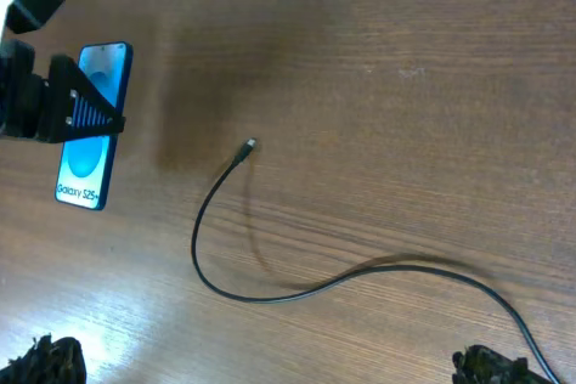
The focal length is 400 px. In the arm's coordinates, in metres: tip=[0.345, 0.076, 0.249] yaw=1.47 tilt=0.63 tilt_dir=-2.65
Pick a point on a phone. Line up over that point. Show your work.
Phone: pixel (105, 58)
Going straight down, the gripper lands at: (394, 283)
Gap right in the image ≈ -0.246 m
Gap up in the image ≈ 0.203 m
Image right, in the arm's axes = (cos(yaw), sin(yaw)) = (cos(1.47), sin(1.47)) = (0.101, 0.995)
Image up, in the arm's axes = (-sin(yaw), cos(yaw)) = (-0.995, 0.101)
Move = gap right × image right + gap up × image up = -0.246 × (0.101, 0.995) + 0.203 × (-0.995, 0.101) = (-0.227, -0.224) m
New position = tip + move = (0.345, 0.076) + (-0.227, -0.224) = (0.118, -0.148) m
Length of the move = √((-0.227)² + (-0.224)²) = 0.319 m
Lined up already (within 0.02 m)? 0.319 ≥ 0.02, so no
